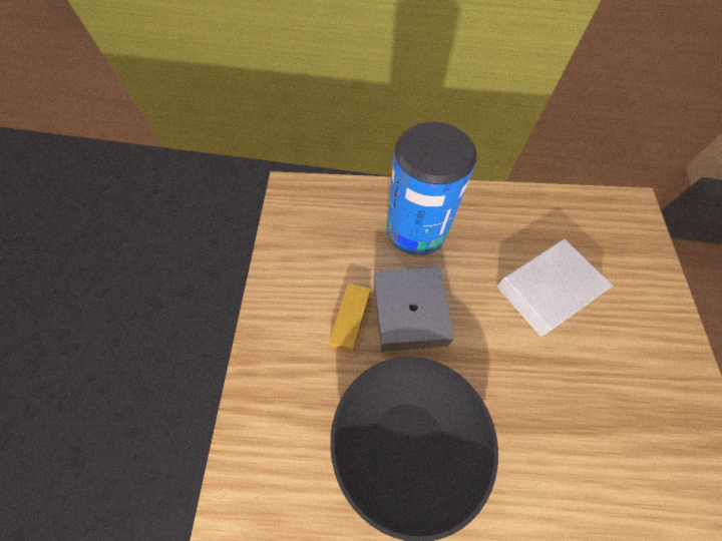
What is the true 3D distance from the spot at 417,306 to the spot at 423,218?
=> 7.9 centimetres
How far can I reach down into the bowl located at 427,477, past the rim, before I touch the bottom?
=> 3.7 centimetres
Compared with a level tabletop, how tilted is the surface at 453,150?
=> 0°
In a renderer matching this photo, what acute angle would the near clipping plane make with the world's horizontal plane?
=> 26°
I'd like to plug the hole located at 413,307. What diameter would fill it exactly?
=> 0.8 centimetres
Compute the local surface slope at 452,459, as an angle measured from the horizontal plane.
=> 30°
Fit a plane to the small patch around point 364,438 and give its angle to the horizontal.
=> 29°
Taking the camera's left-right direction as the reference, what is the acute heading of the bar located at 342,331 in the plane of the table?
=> 75°
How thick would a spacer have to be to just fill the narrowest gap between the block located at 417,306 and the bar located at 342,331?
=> 0.4 centimetres
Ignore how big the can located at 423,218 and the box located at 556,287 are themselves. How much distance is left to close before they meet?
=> 6.9 centimetres
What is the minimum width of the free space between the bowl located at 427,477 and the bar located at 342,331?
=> 3.2 centimetres
